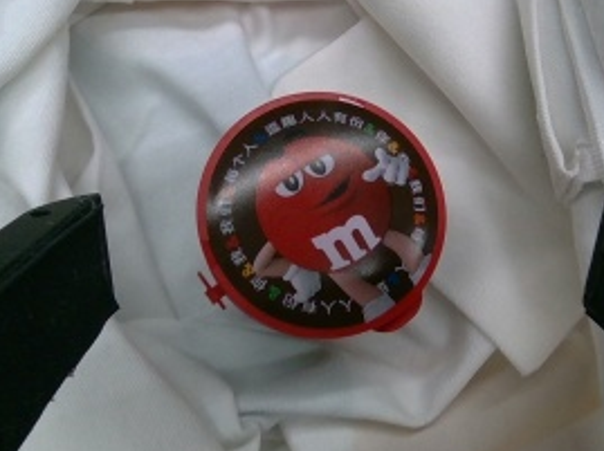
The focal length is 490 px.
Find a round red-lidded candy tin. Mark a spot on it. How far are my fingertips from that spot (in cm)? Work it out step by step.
Where the fingertips would meet: at (357, 219), depth ≈ 11.2 cm
Round red-lidded candy tin: at (322, 214), depth ≈ 12.2 cm
Ahead = object depth - fingertip depth = 12.2 - 11.2 = 1.0 cm
Right of the fingertips ≈ -0.8 cm
Down from the fingertips ≈ -0.1 cm
Total distance = sqrt(ahead^2 + right^2 + down^2) = sqrt(1.0^2 + (-0.8)^2 + (-0.1)^2) = 1.3 cm
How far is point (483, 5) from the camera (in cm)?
18.6
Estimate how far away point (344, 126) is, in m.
0.128
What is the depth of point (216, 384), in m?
0.141
